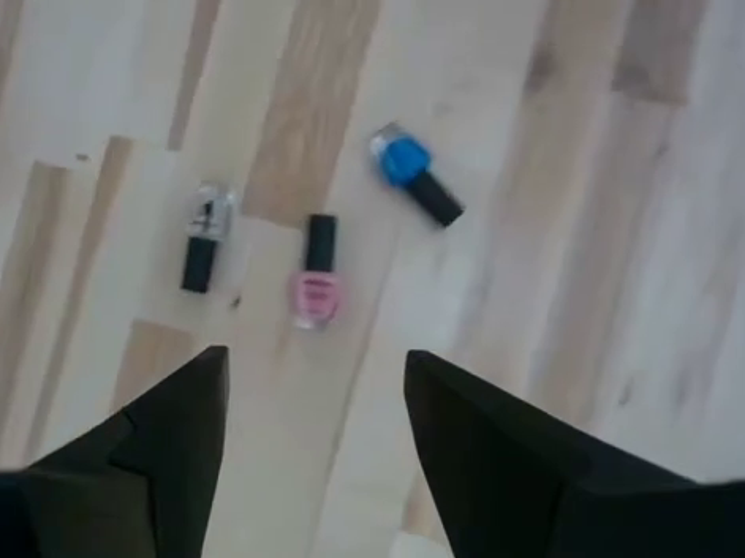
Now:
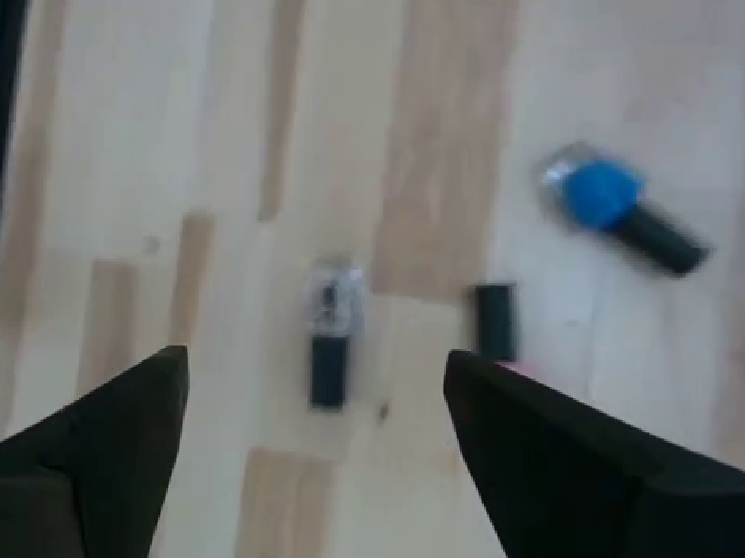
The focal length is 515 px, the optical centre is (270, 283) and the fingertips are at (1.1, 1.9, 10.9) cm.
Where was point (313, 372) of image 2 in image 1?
[186, 264]
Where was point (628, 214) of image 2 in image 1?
[417, 179]
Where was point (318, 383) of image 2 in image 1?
[189, 273]
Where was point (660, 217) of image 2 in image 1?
[438, 185]
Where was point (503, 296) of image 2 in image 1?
[331, 224]
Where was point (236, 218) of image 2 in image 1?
[149, 145]
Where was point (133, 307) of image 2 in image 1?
[61, 200]
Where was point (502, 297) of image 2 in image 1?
[330, 225]
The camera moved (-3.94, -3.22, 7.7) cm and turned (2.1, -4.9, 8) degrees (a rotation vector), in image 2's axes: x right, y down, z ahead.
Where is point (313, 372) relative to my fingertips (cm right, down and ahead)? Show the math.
Same point in image 1: (186, 264)
Lens distortion: small
With the camera's turn undone = (186, 264) rotated by (-2.1, 4.9, -8) degrees = (230, 292)
Shift in x = 230 - 313 = -83 px
Pixels from centre = 230 - 270 = -40 px
Depth = (focal length * move right - pixels from centre * move ahead) / shift = (515 * (-3.94) - (-40) * 7.7) / (-83) = (-2029.1 - (-308)) / (-83) = -1721.1 / (-83) = 20.7 cm
Right of the camera = (x - centre x) * depth / focal length = (313 - 270) * 20.7 / 515 = 1.7 cm
Down from the camera = (y - centre y) * depth / focal length = (372 - 283) * 20.7 / 515 = 3.6 cm
Offset = (right, down, depth) - fingertips = (1.7, 3.6, 20.7) - (1.1, 1.9, 10.9) = (0.6, 1.7, 9.8) cm
Is that point where the fingertips would close? no
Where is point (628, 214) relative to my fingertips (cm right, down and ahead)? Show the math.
Same point in image 1: (417, 179)
Lens distortion: small
With the camera's turn undone = (417, 179) rotated by (-2.1, 4.9, -8) degrees = (449, 173)
Shift in x = 449 - 628 = -179 px
Pixels from centre = 449 - 270 = 179 px
Depth = (focal length * move right - pixels from centre * move ahead) / shift = (515 * (-3.94) - 179 * 7.7) / (-179) = (-2029.1 - 1378.3) / (-179) = -3407.4 / (-179) = 19.0 cm
Right of the camera: about 13.4 cm
Down from the camera: about -2.6 cm
Offset = (right, down, depth) - fingertips = (13.4, -2.6, 19.0) - (1.1, 1.9, 10.9) = (12.3, -4.5, 8.1) cm
Is that point where the fingertips would close? no
